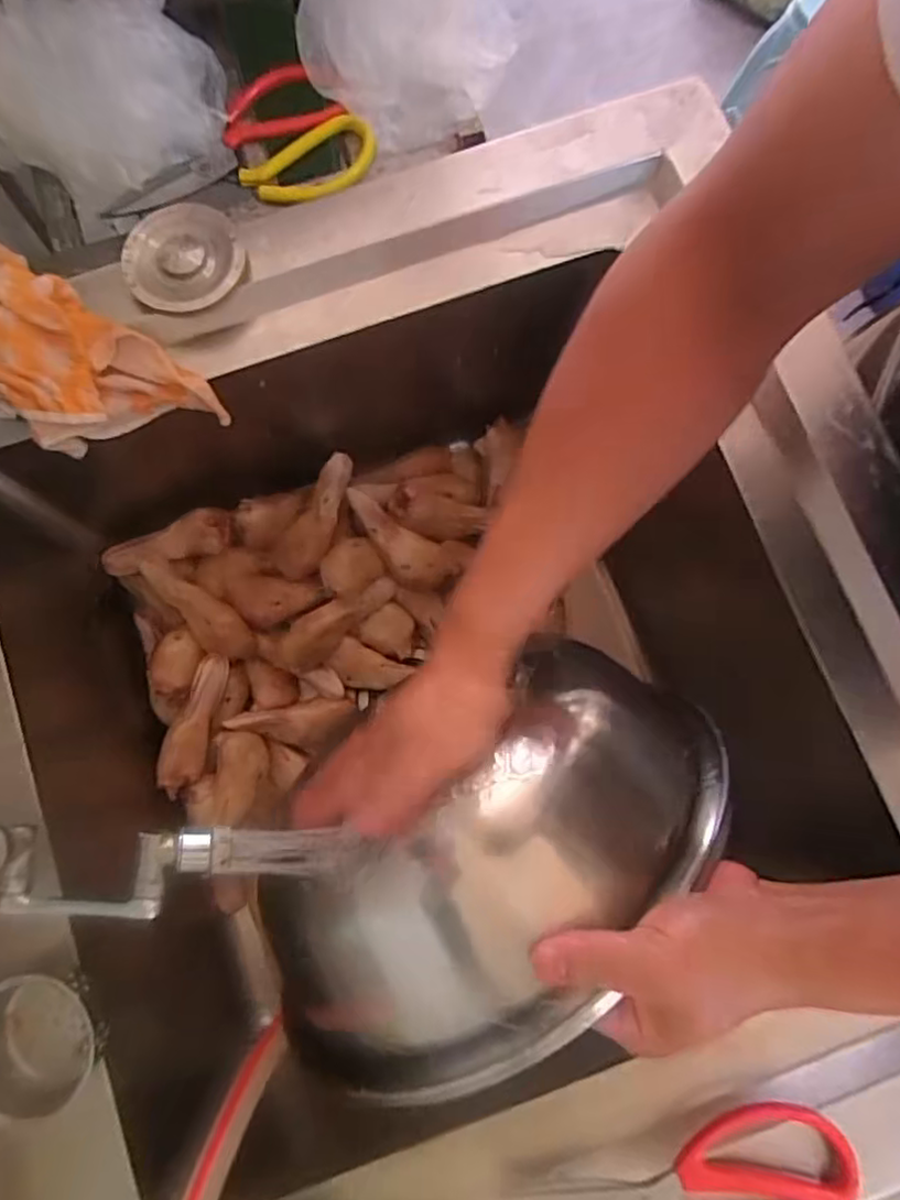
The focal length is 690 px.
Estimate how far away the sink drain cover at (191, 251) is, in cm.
48.0
